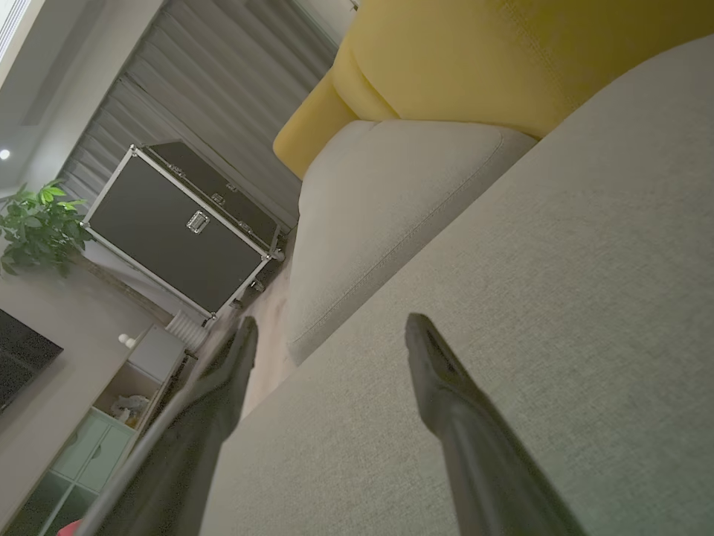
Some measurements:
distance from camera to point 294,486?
Close to 28.5 centimetres.
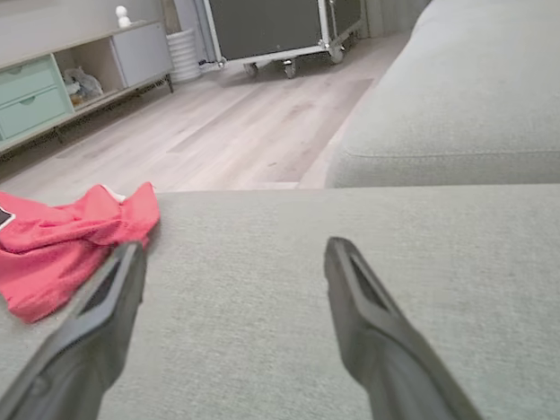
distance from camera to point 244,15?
Close to 263.1 centimetres.
